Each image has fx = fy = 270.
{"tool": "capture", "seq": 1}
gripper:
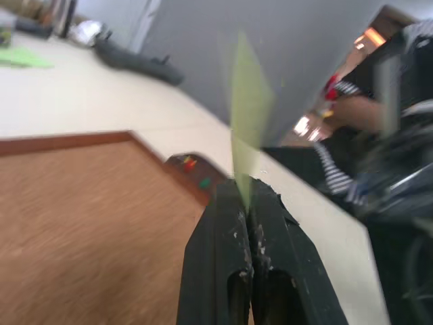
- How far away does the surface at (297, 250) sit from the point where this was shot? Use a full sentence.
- The estimated depth of the surface at (297, 250) from the camera is 0.063 metres.
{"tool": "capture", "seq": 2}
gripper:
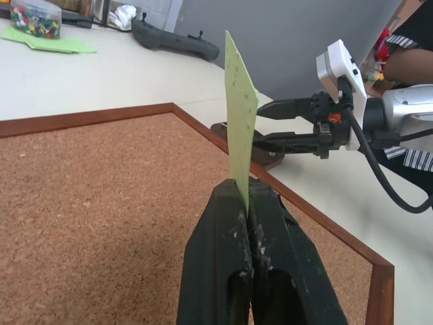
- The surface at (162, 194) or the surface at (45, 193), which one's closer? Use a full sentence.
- When the surface at (45, 193) and the surface at (162, 194) are compared by distance to the camera, the closer is the surface at (45, 193).
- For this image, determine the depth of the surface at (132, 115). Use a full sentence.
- The camera is separated from the surface at (132, 115) by 0.266 metres.
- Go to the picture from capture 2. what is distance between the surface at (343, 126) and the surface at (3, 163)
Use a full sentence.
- The Euclidean distance from the surface at (343, 126) to the surface at (3, 163) measures 0.277 metres.
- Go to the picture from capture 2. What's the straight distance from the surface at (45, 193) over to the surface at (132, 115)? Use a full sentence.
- Taking depth into account, the surface at (45, 193) and the surface at (132, 115) are 0.130 metres apart.
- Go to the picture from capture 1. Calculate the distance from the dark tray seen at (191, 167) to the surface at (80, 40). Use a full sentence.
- Measured in 3D, the distance from the dark tray seen at (191, 167) to the surface at (80, 40) is 0.429 metres.
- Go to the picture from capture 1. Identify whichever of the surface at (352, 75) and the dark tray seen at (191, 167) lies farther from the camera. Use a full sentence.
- Seen from the camera, of the surface at (352, 75) and the dark tray seen at (191, 167) the further one is the surface at (352, 75).
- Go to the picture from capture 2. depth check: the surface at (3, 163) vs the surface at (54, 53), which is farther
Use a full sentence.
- Of the surface at (3, 163) and the surface at (54, 53), the more distant from the viewpoint is the surface at (54, 53).
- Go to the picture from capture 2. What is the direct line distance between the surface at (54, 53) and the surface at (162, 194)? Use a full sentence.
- Measured in 3D, the distance from the surface at (54, 53) to the surface at (162, 194) is 0.288 metres.
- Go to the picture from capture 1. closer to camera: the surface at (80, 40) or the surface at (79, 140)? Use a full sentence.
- In the comparison between the surface at (80, 40) and the surface at (79, 140), the closer to the camera is the surface at (79, 140).
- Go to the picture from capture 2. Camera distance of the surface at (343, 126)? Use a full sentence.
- The distance between the lens and the surface at (343, 126) is 0.262 metres.
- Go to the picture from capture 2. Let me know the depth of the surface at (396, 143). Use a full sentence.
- The surface at (396, 143) lies at roughly 0.264 metres from the camera.
